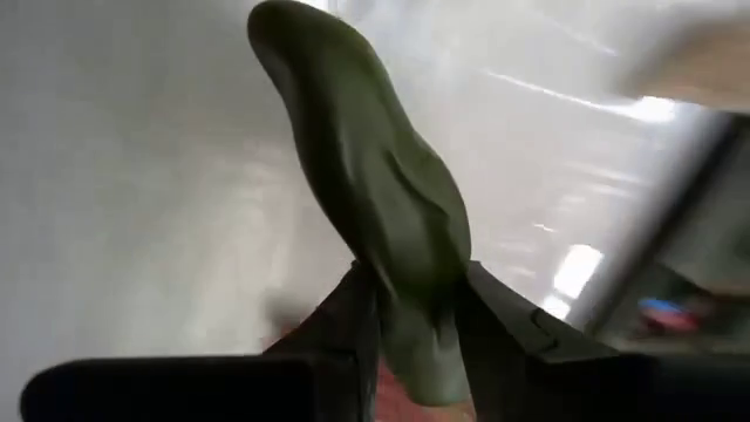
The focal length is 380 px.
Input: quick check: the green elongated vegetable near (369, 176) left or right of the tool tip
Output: left
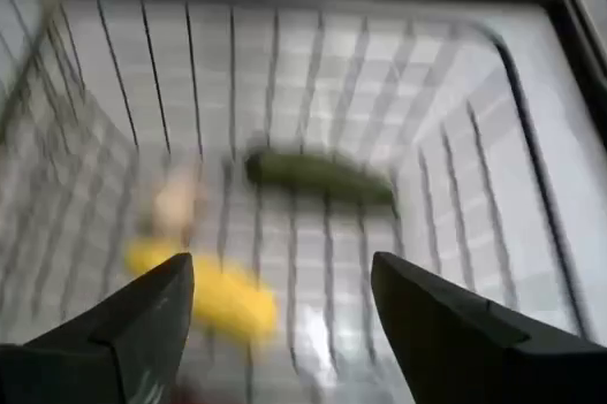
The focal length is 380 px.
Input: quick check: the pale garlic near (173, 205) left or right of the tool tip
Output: left
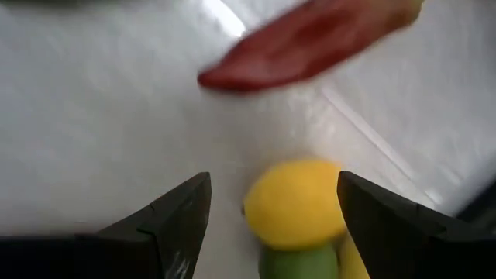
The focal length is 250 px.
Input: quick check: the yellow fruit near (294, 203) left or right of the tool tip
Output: right
